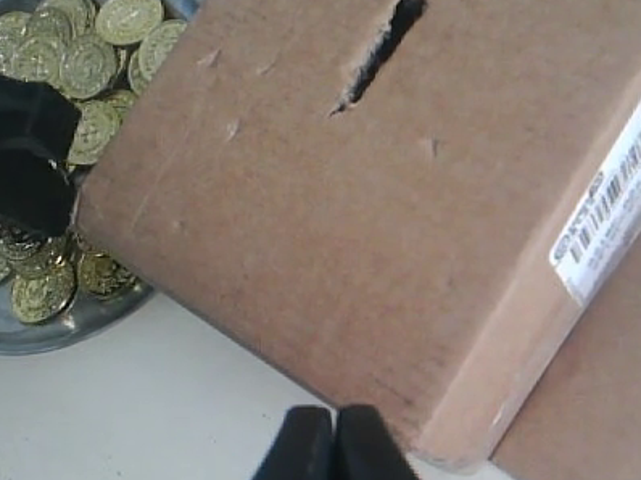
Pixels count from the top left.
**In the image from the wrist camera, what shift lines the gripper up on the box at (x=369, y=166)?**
1.3 centimeters right / 1.6 centimeters up

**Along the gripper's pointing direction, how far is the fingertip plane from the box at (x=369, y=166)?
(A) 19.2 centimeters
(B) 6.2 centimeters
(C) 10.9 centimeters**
C

